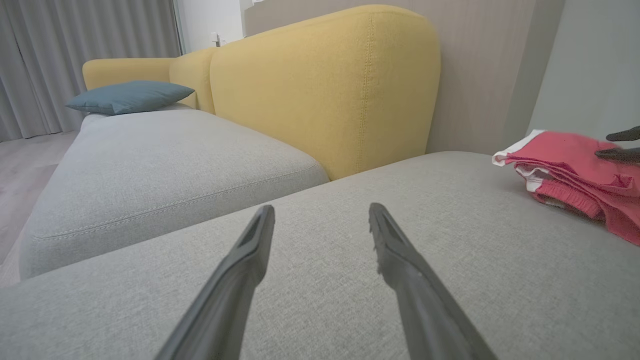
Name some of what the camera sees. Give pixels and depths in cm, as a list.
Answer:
- garment (570, 167): 26.7 cm
- blue cushion (130, 96): 119.4 cm
- yellow backrest (325, 85): 58.3 cm

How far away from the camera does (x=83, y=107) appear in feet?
4.033

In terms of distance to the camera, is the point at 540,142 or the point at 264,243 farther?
the point at 540,142

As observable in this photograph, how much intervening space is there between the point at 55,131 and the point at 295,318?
3.689 m

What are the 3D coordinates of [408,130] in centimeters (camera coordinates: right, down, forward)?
(22.3, -15.3, 61.6)

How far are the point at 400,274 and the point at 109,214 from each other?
444 mm

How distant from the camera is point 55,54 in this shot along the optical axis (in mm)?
2258

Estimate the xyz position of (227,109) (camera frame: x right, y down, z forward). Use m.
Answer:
(-0.445, -0.392, 1.164)

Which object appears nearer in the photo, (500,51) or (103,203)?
(103,203)

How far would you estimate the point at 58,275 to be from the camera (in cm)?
20.4

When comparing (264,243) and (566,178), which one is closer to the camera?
(264,243)

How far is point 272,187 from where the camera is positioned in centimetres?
49.4

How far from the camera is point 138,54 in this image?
267.7 cm

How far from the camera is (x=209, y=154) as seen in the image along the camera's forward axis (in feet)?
1.715

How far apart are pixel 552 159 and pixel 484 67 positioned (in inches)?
16.33

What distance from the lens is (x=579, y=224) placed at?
0.846ft

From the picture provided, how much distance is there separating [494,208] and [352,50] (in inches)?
16.25

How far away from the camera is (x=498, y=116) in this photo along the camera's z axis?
0.582 metres
